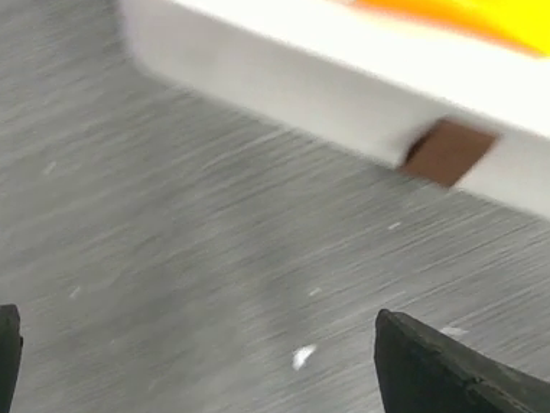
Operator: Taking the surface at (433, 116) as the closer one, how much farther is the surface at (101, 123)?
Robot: 4.2 centimeters
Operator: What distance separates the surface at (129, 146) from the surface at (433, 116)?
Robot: 12.2 centimeters
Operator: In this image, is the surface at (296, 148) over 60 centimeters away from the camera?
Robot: no
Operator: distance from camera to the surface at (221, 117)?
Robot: 27.0 centimeters
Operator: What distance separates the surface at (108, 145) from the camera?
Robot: 25.9 centimeters
